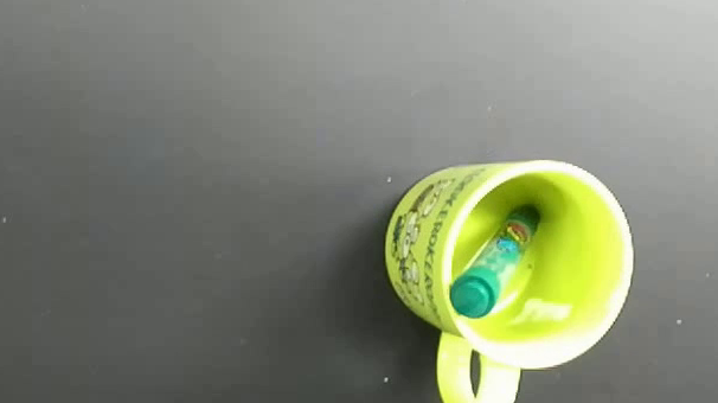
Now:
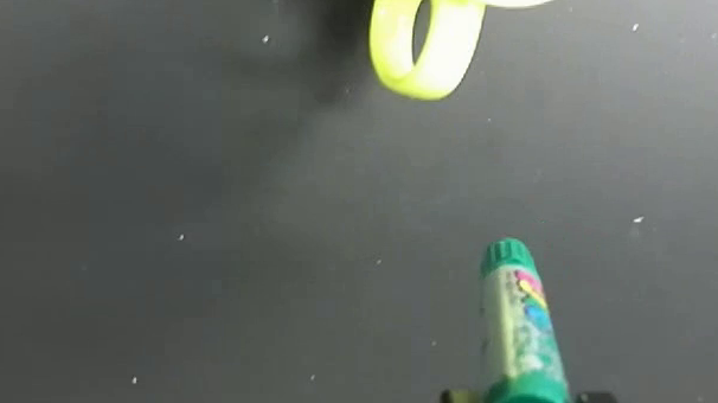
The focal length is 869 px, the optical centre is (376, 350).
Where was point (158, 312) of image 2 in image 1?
out of view
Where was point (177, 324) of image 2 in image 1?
out of view
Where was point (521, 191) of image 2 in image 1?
out of view
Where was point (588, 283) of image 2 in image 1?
out of view
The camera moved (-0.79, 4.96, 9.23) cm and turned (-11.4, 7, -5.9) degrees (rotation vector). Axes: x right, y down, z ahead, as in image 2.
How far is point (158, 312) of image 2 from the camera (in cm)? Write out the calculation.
Same point in image 1: out of view, so can't triangulate
Estimated depth ≈ 38.1 cm
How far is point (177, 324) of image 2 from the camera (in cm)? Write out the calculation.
Same point in image 1: out of view, so can't triangulate
Estimated depth ≈ 38.6 cm
